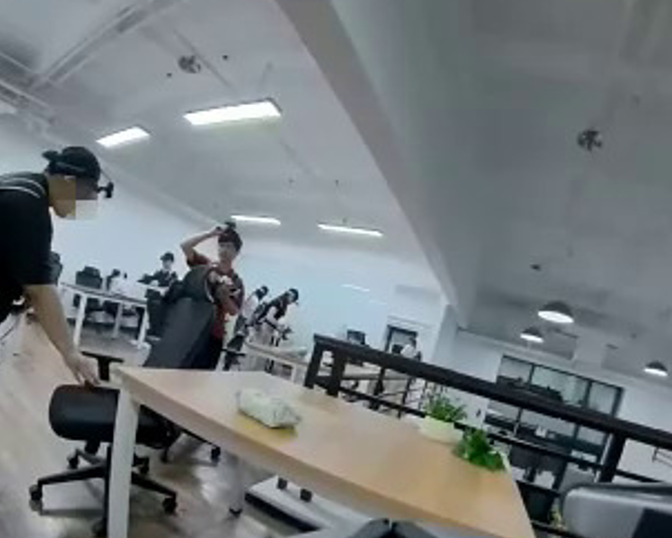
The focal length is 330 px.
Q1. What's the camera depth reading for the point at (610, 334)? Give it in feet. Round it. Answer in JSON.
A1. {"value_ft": 17}

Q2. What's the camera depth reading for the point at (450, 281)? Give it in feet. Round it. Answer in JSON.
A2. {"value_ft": 14}

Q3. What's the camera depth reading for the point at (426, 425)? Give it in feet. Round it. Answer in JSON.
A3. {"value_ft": 4}

